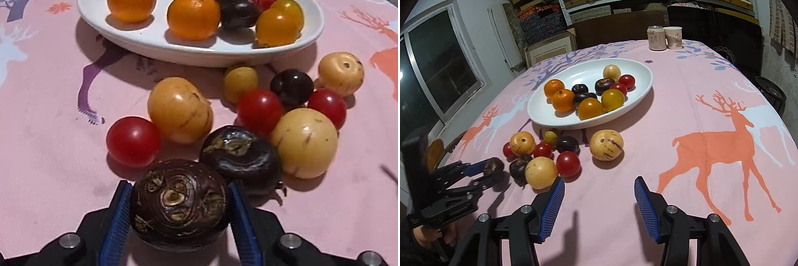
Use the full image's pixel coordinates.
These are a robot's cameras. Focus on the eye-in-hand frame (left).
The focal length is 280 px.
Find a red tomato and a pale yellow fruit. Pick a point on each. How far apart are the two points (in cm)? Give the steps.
Red tomato: at (133, 140), depth ≈ 14.7 cm
Pale yellow fruit: at (304, 143), depth ≈ 13.9 cm
Offset in the image plane ≈ 9.1 cm
Depth offset = 14.7 − 13.9 = 0.8 cm
Distance = √(offset in the image plane² + depth offset²) = √(9.1² + 0.8²) = 9.1 cm
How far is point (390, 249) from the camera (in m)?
0.12
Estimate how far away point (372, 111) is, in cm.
19.8
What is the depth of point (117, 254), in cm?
8.7
